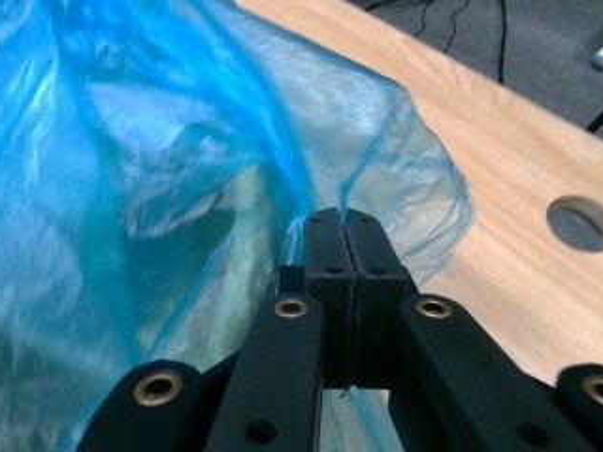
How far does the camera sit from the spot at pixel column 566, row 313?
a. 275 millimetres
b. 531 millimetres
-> a
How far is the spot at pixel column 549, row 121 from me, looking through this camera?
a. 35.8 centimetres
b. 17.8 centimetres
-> a
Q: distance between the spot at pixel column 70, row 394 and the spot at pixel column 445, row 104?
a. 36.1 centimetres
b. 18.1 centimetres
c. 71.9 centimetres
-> a
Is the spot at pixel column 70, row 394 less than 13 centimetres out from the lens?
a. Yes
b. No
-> b
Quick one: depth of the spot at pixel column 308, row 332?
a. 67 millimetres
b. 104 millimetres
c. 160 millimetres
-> a
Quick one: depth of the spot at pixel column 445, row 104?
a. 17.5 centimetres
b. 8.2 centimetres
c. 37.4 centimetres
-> c
